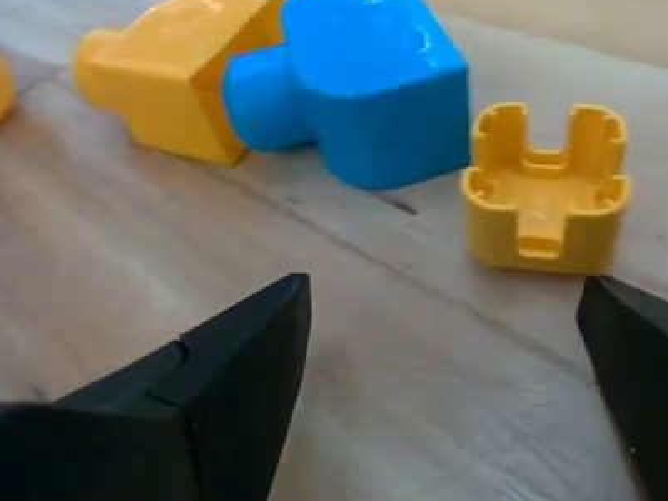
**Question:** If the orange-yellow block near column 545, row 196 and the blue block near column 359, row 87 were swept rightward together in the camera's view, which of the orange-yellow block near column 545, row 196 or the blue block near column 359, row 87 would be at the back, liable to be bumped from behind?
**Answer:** the blue block

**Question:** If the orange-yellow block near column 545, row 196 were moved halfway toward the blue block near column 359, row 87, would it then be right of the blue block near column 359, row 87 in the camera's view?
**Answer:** yes

